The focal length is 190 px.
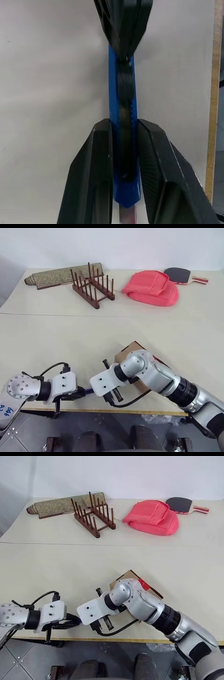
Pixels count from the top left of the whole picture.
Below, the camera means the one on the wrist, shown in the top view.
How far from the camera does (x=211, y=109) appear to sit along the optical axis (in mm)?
107

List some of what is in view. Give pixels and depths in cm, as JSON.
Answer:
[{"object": "blue cutter", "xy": [121, 139], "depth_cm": 9.0}]

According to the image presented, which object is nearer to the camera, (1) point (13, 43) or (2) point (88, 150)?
(2) point (88, 150)

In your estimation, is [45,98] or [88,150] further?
[45,98]

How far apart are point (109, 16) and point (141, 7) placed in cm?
2.0

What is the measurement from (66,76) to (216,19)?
0.105 m

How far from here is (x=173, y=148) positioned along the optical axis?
0.072 metres

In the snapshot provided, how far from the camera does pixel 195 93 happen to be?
0.109m

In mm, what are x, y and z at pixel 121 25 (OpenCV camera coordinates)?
(4, -38, 80)

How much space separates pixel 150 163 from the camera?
0.070 metres

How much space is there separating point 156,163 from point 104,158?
0.018 metres

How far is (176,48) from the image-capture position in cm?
11.6

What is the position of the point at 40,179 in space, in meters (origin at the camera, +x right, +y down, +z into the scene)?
(-0.039, 0.037, 0.099)

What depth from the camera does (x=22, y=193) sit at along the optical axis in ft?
0.321

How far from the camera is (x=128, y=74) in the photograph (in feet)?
0.316

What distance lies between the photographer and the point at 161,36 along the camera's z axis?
0.117 metres

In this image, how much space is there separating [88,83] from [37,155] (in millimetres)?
50
